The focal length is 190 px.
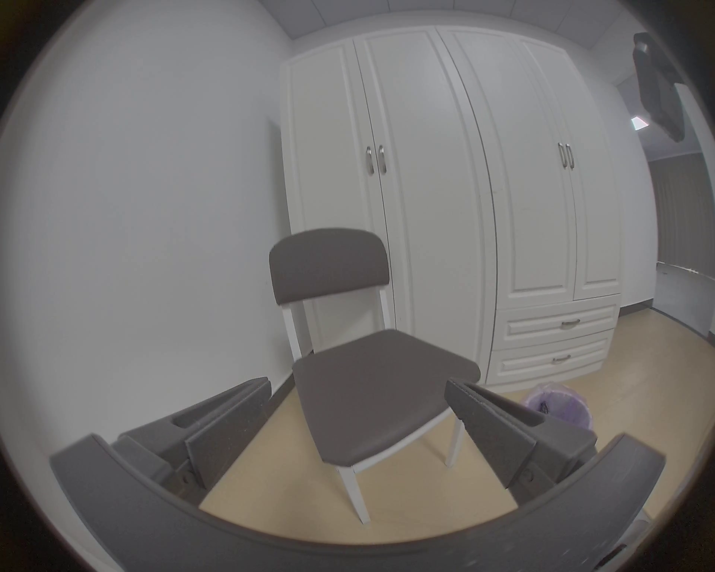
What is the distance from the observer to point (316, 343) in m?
0.87

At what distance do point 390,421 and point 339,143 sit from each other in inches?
34.68

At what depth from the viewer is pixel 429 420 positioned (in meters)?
0.30

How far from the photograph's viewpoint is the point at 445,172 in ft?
1.92

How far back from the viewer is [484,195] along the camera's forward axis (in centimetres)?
57.0

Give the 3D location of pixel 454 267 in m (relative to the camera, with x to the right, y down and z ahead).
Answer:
(0.354, -0.069, 0.657)

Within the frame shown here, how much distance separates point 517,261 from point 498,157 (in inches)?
15.46

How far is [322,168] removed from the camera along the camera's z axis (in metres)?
0.69

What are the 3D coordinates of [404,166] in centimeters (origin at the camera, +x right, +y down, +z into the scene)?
(16.9, -43.4, 61.6)

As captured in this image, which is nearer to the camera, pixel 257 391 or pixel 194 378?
pixel 257 391

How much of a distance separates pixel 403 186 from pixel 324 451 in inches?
30.02

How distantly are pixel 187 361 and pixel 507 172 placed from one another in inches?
50.28

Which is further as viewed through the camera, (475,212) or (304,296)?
(475,212)

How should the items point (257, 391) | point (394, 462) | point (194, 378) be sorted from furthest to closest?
1. point (394, 462)
2. point (194, 378)
3. point (257, 391)

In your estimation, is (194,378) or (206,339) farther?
(206,339)

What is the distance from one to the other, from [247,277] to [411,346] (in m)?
0.73

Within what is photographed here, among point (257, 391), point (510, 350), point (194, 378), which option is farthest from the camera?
point (510, 350)

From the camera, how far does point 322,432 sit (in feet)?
0.90

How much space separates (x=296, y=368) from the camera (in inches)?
19.38

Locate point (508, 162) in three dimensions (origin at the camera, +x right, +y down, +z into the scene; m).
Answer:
(0.553, -0.454, 0.512)

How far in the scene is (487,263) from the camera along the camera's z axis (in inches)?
24.45

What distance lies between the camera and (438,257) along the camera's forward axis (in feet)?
2.18

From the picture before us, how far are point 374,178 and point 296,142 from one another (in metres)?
0.39
